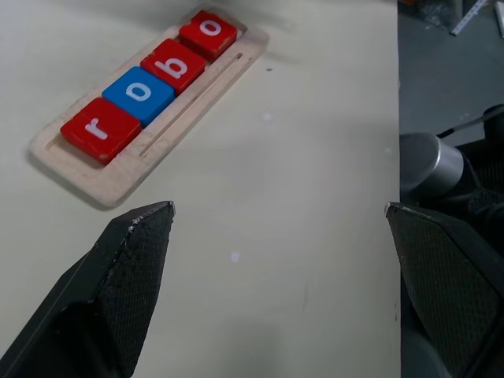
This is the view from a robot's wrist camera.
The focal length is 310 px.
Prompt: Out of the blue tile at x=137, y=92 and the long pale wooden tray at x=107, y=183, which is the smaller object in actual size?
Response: the blue tile

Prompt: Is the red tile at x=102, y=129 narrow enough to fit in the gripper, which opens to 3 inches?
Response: yes

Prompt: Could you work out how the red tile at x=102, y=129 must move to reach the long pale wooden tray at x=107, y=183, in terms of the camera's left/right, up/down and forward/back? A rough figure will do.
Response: right by 0 inches, down by 1 inch and back by 0 inches

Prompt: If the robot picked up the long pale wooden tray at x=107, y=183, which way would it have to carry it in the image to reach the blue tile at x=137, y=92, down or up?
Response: up

